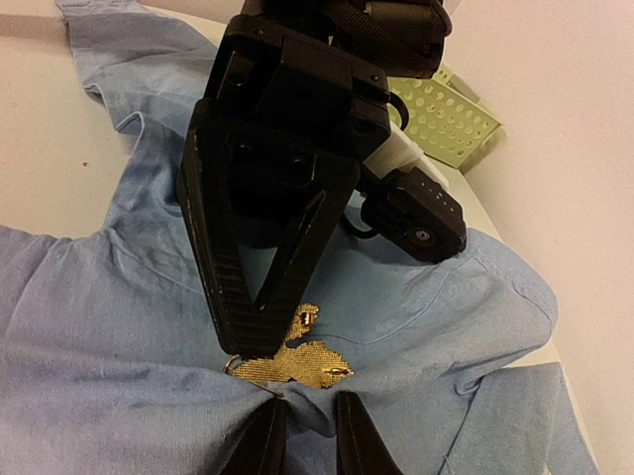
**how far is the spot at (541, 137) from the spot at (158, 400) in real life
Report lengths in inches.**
16.0 inches.

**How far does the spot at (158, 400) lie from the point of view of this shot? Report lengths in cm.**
10.1 centimetres.

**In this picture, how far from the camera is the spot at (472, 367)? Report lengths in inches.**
5.8 inches.

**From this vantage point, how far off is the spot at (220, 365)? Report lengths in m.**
0.121 metres.

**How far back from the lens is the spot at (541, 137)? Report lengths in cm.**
30.6 centimetres.

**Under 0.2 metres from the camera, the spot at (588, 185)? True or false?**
False.

